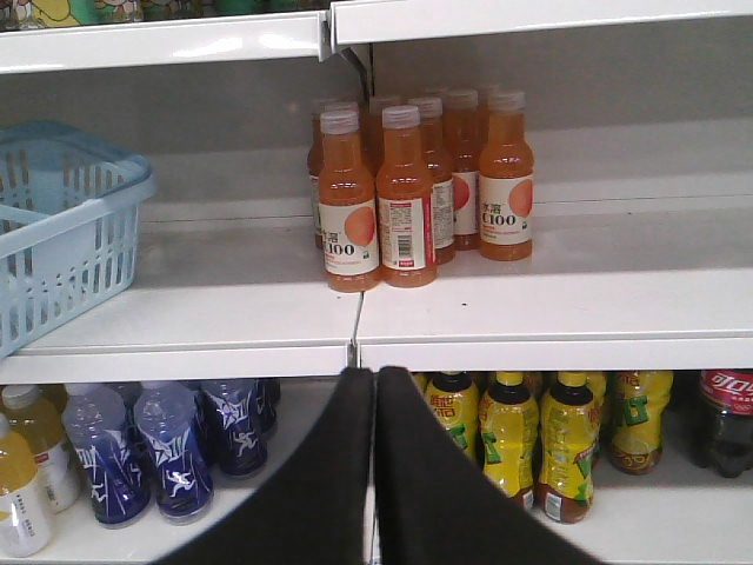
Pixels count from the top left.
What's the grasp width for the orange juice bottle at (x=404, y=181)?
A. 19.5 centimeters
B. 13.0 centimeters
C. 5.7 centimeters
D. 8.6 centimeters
C
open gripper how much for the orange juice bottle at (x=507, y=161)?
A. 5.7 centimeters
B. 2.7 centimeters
A
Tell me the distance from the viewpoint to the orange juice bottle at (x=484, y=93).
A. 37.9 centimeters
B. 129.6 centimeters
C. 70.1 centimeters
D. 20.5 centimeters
C
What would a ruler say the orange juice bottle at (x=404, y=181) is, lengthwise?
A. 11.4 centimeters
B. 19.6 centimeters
B
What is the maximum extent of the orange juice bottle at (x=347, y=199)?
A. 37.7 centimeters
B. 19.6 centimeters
B
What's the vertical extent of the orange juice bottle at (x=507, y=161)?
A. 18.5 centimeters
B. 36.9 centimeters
A
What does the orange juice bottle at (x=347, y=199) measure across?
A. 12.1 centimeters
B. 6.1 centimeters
B
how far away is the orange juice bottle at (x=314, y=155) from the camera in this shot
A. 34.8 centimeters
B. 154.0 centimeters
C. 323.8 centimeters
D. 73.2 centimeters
D
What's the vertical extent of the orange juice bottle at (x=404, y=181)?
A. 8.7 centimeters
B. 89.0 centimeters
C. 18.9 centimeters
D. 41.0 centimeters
C
